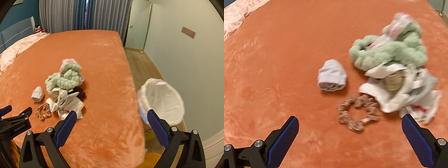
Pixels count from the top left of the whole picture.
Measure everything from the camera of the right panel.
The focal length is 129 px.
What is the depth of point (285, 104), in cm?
26.4
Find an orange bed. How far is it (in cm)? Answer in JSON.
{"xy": [307, 36], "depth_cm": 42.2}
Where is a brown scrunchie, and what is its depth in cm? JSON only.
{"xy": [358, 113], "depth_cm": 24.3}
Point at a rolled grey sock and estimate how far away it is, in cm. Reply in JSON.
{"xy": [332, 78], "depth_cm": 25.4}
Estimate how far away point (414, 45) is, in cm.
23.4
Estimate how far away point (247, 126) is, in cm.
22.4
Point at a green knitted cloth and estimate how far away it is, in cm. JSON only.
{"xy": [388, 49], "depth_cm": 21.9}
